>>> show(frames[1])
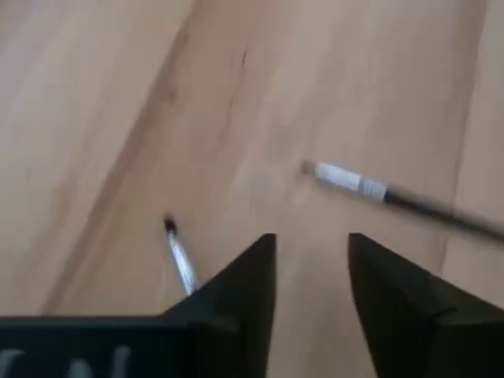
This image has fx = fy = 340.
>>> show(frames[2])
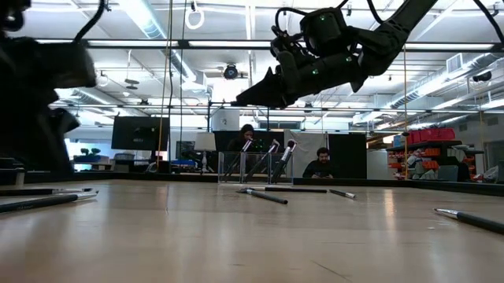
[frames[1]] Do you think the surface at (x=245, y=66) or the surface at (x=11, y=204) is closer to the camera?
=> The surface at (x=11, y=204)
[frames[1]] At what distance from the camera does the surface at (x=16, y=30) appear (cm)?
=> 15.4 cm
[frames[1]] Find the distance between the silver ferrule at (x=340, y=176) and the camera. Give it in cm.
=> 14.5 cm
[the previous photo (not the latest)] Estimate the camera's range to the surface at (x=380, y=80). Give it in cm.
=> 15.9 cm
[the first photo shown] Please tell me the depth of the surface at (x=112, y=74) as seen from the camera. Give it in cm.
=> 15.1 cm
